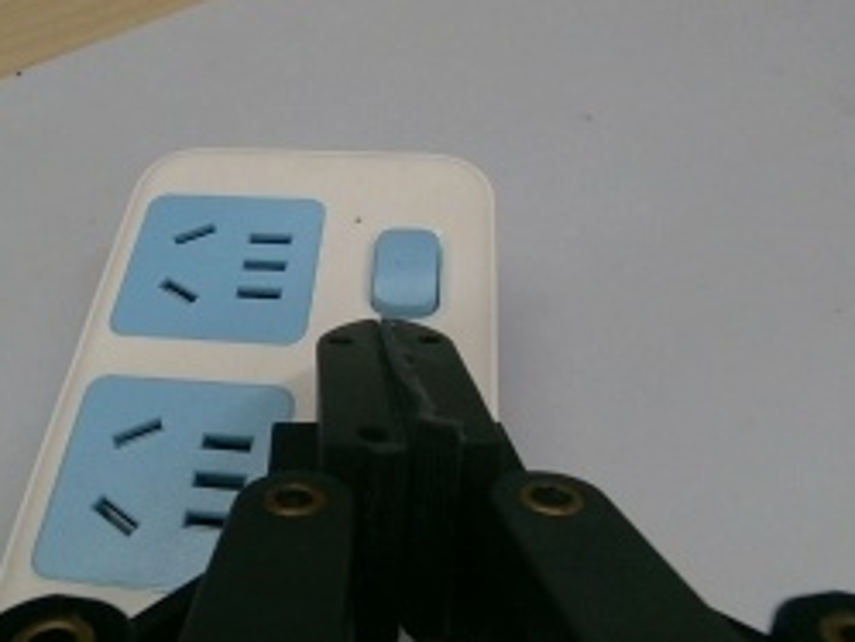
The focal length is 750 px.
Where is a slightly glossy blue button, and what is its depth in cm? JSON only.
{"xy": [406, 272], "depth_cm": 12.7}
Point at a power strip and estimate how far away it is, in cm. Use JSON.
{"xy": [115, 396], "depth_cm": 12.0}
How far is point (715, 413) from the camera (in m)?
0.142
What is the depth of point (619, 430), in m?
0.142
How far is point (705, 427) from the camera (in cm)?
14.1
